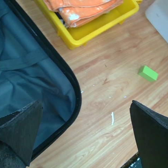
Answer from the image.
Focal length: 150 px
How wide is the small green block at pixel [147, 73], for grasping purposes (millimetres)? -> Around 33 millimetres.
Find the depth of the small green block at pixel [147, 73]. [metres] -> Around 0.435 metres.
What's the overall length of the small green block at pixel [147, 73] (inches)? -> Around 2.3 inches.
